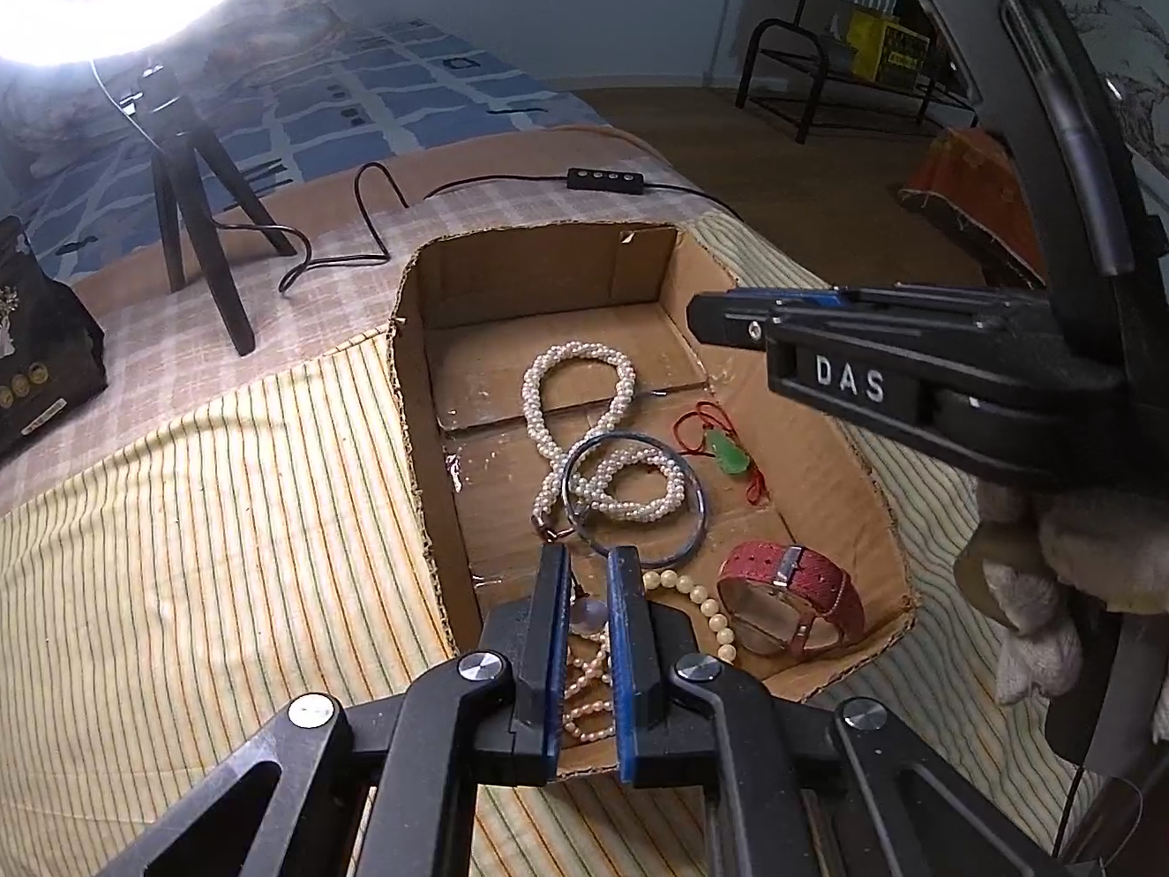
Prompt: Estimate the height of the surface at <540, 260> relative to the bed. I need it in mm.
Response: 45 mm

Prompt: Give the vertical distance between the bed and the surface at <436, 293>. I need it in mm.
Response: 34 mm

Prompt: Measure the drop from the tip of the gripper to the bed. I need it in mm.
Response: 107 mm

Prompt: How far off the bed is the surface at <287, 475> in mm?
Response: 0 mm

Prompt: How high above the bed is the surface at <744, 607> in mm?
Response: 16 mm

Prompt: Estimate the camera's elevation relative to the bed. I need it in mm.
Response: 230 mm

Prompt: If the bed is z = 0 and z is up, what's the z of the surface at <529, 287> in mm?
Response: 27 mm

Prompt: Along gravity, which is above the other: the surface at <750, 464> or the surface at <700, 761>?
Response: the surface at <700, 761>

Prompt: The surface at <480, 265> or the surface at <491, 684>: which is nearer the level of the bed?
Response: the surface at <480, 265>

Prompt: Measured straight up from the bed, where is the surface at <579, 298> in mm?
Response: 15 mm

